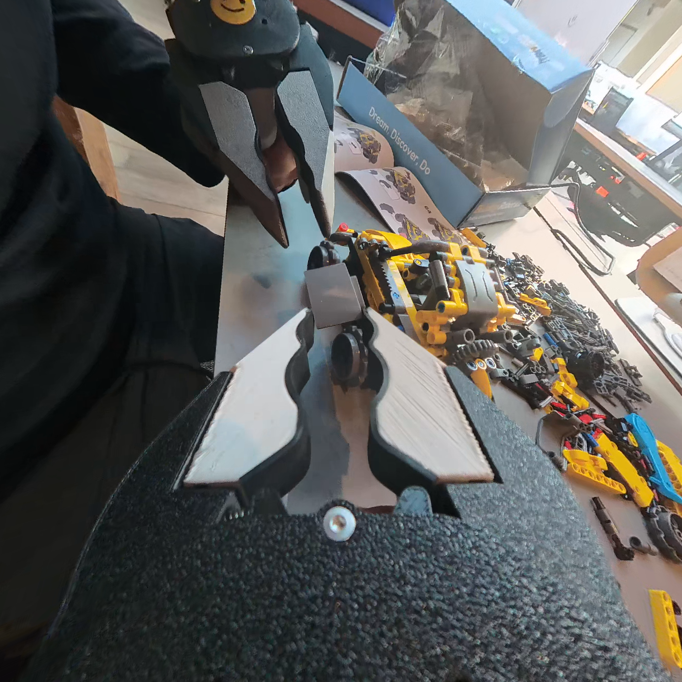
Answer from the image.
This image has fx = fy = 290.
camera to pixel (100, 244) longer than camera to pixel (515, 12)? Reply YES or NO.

NO.

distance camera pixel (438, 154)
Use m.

0.381

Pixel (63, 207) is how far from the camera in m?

0.187

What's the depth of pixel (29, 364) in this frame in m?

0.174

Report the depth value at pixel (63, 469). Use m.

0.196

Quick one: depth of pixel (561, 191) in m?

3.211

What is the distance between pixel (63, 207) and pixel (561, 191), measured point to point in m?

4.324

